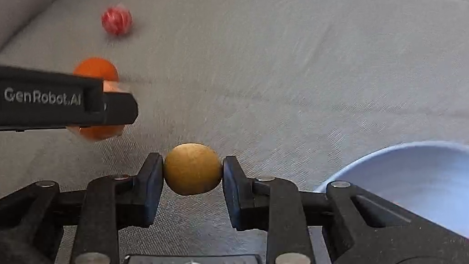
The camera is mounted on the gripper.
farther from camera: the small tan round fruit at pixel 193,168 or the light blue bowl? light blue bowl
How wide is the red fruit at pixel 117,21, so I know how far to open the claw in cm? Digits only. 3.1
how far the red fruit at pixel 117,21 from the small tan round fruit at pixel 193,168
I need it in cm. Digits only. 23.5
